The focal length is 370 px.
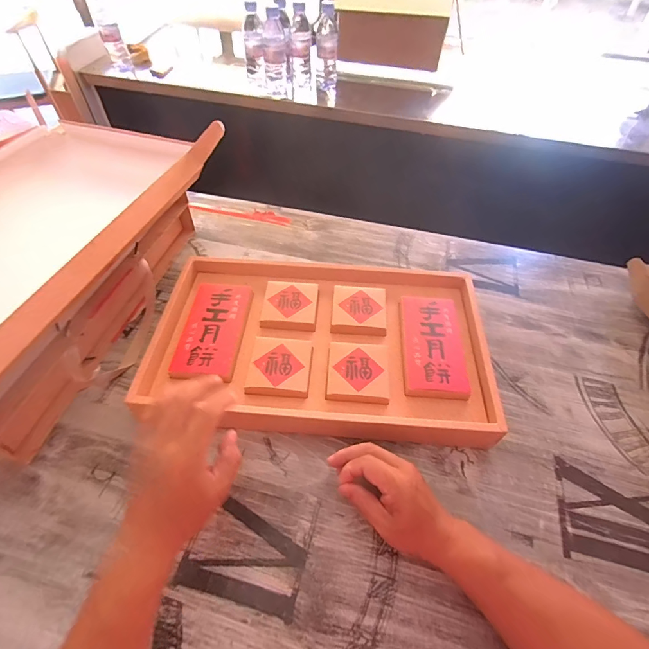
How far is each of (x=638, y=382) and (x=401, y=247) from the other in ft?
1.479

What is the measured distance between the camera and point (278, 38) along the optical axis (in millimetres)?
926

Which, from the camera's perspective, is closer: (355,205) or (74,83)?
(74,83)

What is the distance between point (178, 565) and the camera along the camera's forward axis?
16.34 inches

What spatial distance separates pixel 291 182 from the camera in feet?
5.377

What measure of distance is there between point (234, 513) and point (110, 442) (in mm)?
197

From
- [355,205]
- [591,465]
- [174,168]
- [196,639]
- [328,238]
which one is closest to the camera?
[196,639]

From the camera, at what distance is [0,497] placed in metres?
0.459

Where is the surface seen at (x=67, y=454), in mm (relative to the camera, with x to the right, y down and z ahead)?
(-338, 171, 491)

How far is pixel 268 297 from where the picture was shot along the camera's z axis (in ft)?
1.981

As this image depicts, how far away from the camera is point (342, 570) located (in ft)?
1.371

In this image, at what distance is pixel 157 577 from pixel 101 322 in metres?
0.416

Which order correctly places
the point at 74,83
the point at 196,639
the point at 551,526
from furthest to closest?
the point at 74,83 → the point at 551,526 → the point at 196,639

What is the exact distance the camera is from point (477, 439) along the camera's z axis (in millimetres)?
479

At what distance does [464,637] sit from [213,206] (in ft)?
2.778

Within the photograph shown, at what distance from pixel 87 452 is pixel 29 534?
10.0 cm

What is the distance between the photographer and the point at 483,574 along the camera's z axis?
0.368 meters

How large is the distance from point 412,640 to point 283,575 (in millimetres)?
147

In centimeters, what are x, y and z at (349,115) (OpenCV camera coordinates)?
(6.9, -57.0, 102.2)

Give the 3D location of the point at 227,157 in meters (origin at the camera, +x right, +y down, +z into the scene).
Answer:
(-0.408, -0.701, 1.565)

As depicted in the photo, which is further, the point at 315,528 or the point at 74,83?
the point at 74,83

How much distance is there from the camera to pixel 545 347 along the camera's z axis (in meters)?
0.611

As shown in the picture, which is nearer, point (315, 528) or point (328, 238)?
point (315, 528)
